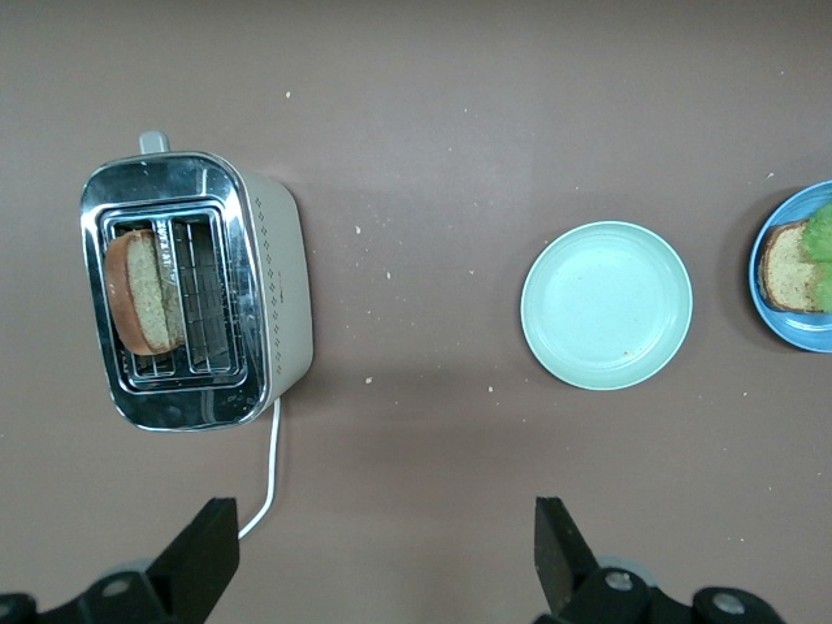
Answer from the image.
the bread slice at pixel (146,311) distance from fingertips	0.332 m
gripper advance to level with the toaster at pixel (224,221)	0.277 m
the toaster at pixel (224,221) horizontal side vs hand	Left
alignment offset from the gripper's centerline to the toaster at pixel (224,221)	Left by 0.158 m, then up by 0.121 m
